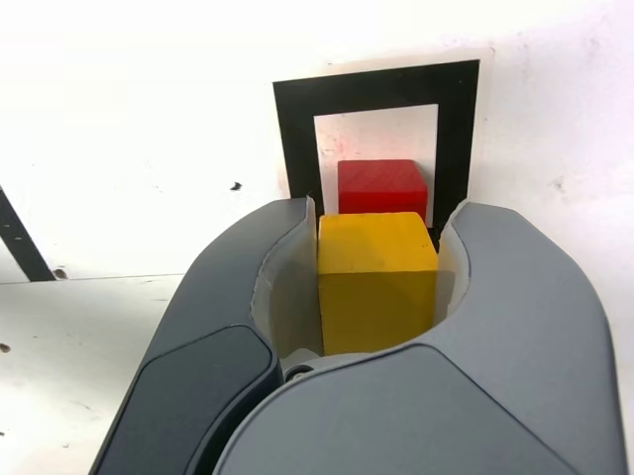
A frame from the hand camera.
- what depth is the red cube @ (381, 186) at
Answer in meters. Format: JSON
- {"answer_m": 0.177}
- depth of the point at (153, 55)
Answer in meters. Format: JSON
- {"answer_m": 0.184}
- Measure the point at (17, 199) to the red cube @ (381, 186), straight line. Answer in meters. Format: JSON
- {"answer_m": 0.216}
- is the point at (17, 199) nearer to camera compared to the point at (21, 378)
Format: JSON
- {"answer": true}
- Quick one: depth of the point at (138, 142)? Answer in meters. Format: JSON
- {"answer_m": 0.207}
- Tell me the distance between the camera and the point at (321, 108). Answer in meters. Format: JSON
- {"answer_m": 0.193}
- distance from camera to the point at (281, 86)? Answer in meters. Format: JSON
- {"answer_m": 0.189}
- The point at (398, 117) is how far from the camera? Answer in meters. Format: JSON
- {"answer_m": 0.193}
